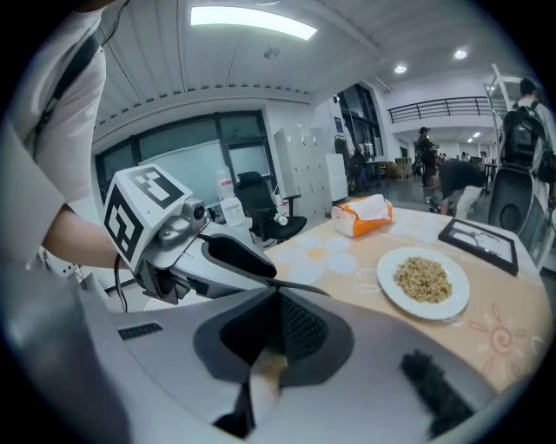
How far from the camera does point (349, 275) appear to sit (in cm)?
19.8

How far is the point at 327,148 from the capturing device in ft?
9.119

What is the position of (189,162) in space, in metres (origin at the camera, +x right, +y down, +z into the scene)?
(-1.697, -1.137, 2.036)

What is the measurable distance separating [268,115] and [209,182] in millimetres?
1741

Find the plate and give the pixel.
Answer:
(423, 282)

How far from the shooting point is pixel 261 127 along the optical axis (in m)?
2.413

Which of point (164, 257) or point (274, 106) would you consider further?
point (274, 106)

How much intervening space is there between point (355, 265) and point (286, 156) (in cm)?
229.8

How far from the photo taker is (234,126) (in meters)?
2.236

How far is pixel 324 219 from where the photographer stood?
2535 mm

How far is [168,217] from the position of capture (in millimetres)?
95

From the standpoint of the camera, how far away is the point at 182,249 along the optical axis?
104 mm

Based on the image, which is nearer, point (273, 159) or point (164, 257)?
point (164, 257)

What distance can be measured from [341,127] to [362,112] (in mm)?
1807

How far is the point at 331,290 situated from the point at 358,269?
0.067m

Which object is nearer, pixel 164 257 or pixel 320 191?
pixel 164 257

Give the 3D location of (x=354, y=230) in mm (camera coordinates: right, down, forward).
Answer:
(176, 17, 290)

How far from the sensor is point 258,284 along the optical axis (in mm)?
121
